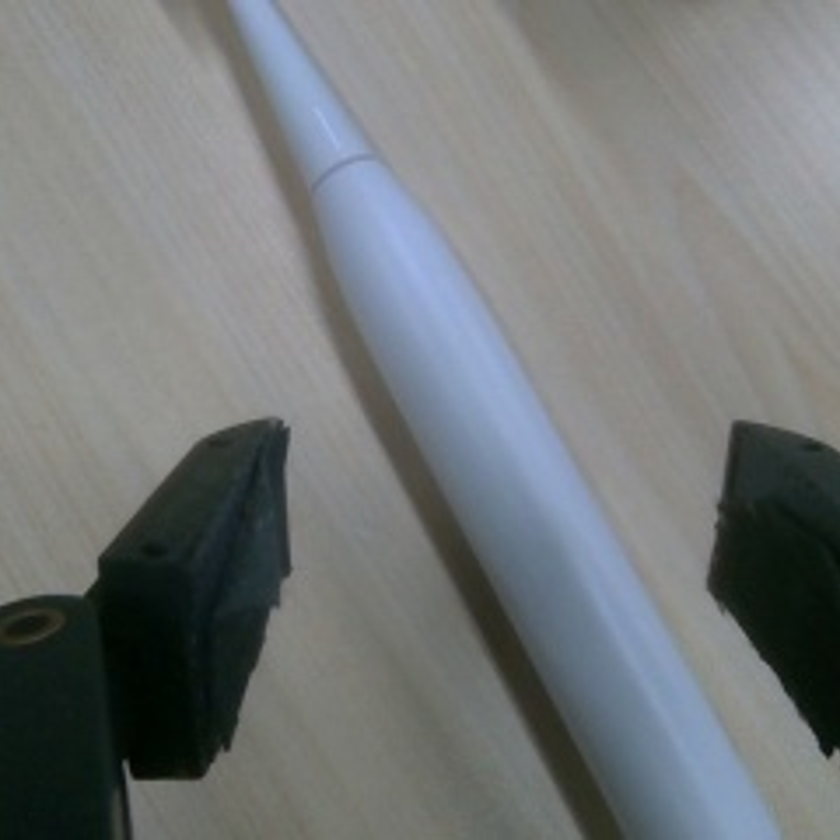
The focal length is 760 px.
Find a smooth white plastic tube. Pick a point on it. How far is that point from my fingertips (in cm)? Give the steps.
Where the fingertips would meet: at (492, 478), depth ~ 11.2 cm
Smooth white plastic tube: at (607, 656), depth ~ 13.6 cm
Forward = object depth - fingertip depth = 13.6 - 11.2 = 2.4 cm
Right of the fingertips ~ 2.3 cm
Down from the fingertips ~ 3.4 cm
Straight-line distance = sqrt(forward**2 + right**2 + down**2) = sqrt(2.4**2 + 2.3**2 + 3.4**2) = 4.8 cm
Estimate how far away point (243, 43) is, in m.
0.173
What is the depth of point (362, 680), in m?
0.152
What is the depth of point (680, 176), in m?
0.190
